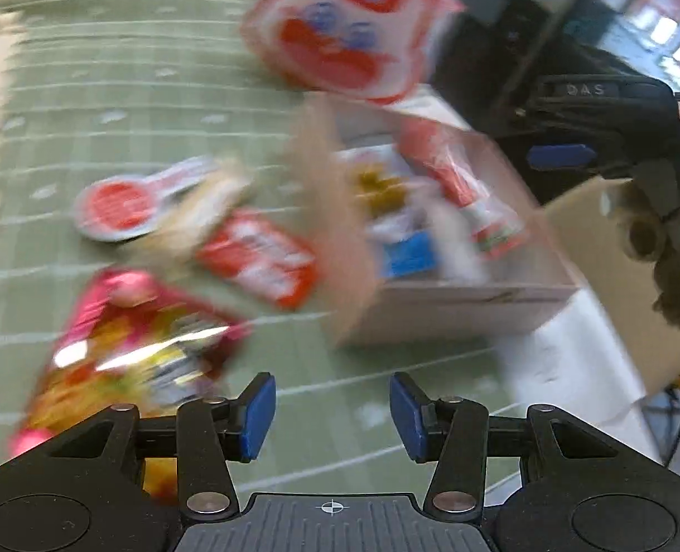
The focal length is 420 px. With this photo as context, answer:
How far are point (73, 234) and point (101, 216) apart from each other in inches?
0.99

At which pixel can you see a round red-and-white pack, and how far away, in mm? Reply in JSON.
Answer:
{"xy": [129, 203], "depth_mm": 253}

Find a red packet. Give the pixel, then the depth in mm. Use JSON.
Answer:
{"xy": [263, 264], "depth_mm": 276}

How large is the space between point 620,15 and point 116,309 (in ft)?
8.503

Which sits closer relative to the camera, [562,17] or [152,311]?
[152,311]

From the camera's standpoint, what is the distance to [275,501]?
6.2 cm

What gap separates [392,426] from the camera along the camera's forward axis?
0.793 feet

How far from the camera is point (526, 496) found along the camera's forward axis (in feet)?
0.194

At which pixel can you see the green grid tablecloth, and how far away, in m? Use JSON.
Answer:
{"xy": [106, 97], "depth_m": 0.332}

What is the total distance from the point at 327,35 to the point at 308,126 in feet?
0.493

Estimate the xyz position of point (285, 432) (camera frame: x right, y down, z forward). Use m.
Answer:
(-0.030, 0.086, 0.216)

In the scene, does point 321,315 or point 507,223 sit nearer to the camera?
point 321,315

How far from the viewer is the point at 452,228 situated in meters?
0.302

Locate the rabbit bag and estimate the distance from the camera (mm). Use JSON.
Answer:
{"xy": [346, 19], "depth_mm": 380}

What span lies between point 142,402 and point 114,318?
51 millimetres

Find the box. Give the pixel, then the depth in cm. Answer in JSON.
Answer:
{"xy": [469, 303], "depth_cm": 25.8}

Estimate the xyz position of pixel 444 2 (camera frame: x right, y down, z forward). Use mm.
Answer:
(116, -299, 376)

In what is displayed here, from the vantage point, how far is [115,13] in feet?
1.420

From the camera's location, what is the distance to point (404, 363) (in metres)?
0.273

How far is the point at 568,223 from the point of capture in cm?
70.4

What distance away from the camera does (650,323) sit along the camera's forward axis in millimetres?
554
